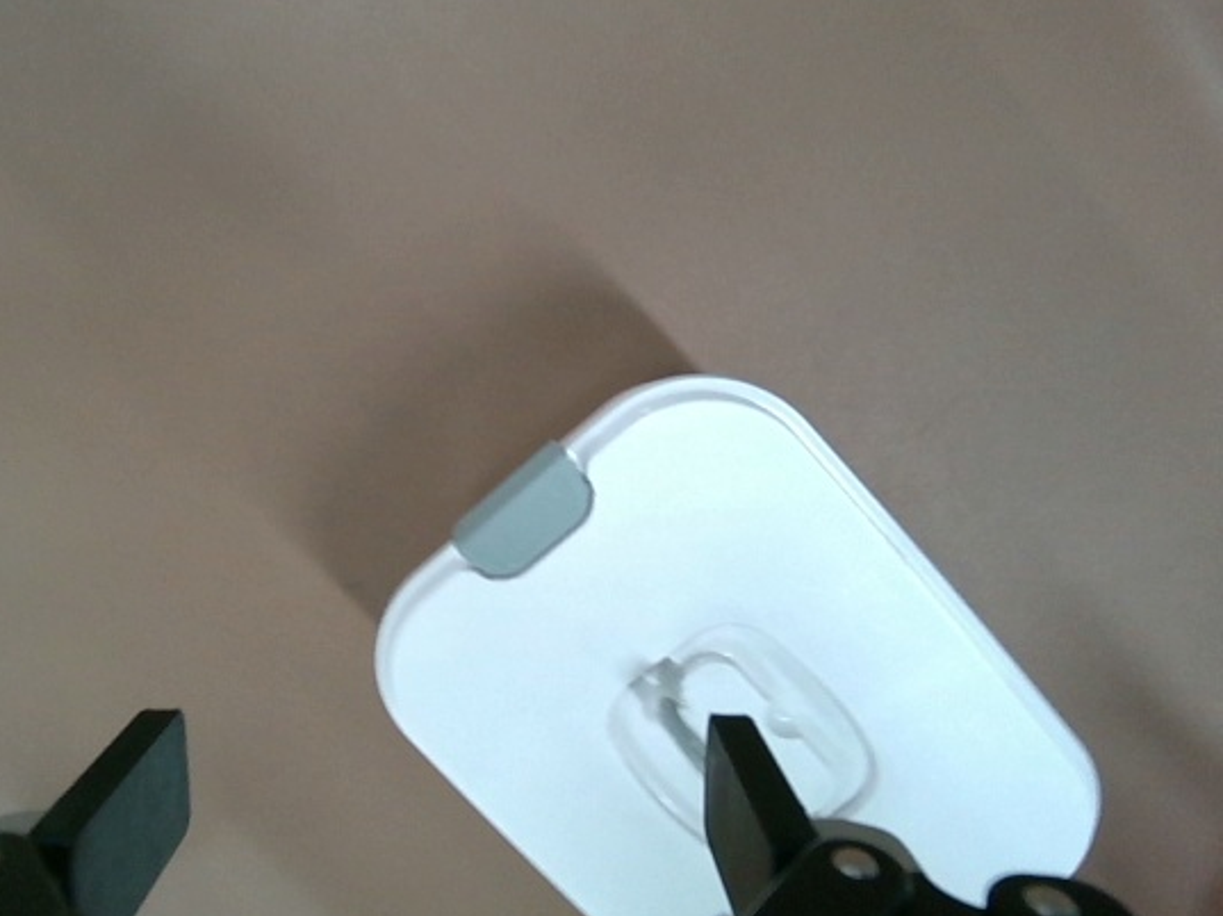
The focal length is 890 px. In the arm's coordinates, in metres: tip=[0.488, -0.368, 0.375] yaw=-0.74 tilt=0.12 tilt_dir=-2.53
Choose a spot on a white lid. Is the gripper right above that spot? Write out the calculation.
White lid: at (688, 563)
Going straight down, the gripper lands at: (500, 399)
Gap right in the picture ~ 0.087 m
Gap up in the picture ~ -0.049 m
Picture right, in the arm's axes = (cos(yaw), sin(yaw)) = (cos(-0.74), sin(-0.74)) = (0.738, -0.674)
Picture up, in the arm's axes = (-sin(yaw), cos(yaw)) = (0.674, 0.738)
Move = gap right * picture right + gap up * picture up = 0.087 * (0.738, -0.674) + (-0.049) * (0.674, 0.738) = (0.031, -0.095) m
New position = tip + move = (0.488, -0.368) + (0.031, -0.095) = (0.519, -0.463) m
Length of the move = sqrt(0.031**2 + (-0.095)**2) = 0.100 m
Lined up (within 0.02 m)? 0.100 >= 0.02, so no
